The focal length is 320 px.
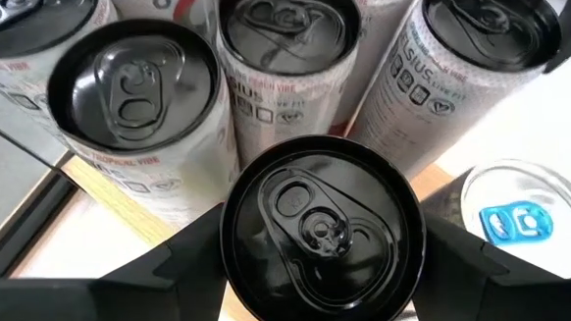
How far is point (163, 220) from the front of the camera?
0.529ft

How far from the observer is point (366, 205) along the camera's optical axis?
0.09 meters

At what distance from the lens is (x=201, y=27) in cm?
16.2

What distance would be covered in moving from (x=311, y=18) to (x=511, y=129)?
13.19 inches

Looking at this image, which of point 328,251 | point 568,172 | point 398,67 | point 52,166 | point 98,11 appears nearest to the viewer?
point 328,251

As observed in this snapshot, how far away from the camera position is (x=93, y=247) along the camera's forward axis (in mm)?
267

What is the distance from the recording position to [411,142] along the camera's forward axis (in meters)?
0.17

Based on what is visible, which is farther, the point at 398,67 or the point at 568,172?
the point at 568,172

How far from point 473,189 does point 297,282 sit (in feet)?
0.26

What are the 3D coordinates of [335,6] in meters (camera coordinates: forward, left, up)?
(0.124, -0.019, 0.060)

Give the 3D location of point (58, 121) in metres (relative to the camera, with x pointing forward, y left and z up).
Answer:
(0.094, 0.069, 0.012)

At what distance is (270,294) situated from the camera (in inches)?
3.38

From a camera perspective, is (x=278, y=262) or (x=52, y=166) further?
(x=52, y=166)

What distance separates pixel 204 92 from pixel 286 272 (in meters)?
0.06

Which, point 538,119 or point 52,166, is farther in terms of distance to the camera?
point 538,119

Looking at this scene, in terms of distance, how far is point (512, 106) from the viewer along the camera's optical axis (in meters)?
0.37

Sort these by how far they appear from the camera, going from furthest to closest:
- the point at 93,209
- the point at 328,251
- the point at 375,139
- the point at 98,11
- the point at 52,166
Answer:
the point at 93,209 → the point at 52,166 → the point at 375,139 → the point at 98,11 → the point at 328,251

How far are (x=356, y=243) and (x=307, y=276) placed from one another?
0.02 m

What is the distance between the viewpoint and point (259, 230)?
9.1 centimetres

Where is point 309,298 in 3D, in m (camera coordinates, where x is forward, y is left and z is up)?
(0.084, -0.006, -0.037)

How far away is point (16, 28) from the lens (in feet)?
0.35

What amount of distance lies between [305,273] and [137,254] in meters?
0.23

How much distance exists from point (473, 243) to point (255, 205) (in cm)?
5.6
